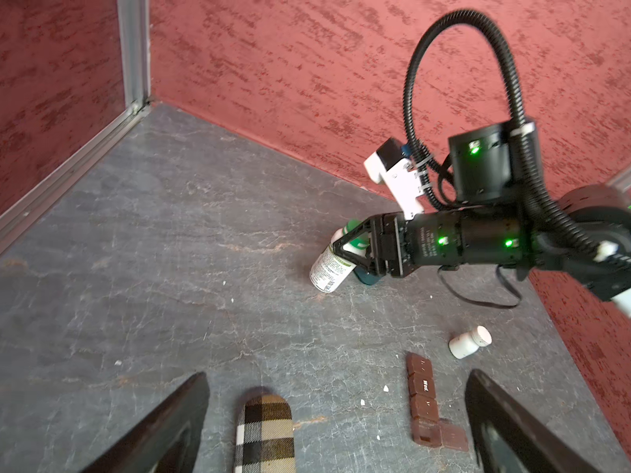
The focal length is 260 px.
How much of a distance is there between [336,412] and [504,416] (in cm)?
34.1

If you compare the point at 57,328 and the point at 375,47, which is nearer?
the point at 57,328

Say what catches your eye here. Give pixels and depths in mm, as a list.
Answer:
- brown pill-box strip (423, 403): 389 mm
- green-capped white bottle (328, 267): 378 mm

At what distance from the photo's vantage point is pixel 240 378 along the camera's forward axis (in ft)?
1.13

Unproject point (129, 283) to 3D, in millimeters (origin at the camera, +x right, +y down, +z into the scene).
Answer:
(-237, 57, 364)

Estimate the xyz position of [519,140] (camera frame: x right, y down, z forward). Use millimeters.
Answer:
(166, -73, 203)

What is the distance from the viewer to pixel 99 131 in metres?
0.56

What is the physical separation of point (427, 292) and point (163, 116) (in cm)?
66.4

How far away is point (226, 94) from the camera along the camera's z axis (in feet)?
2.01

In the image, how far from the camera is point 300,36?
0.52 m

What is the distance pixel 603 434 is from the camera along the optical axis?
52.4 cm

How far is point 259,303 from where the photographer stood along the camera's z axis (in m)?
0.41

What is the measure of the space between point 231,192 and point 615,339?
98.1 cm

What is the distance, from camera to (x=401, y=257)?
280mm

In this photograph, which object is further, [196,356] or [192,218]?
[192,218]

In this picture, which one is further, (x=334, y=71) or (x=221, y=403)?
(x=334, y=71)

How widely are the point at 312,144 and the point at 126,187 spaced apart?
399mm

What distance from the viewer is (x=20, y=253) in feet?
1.12
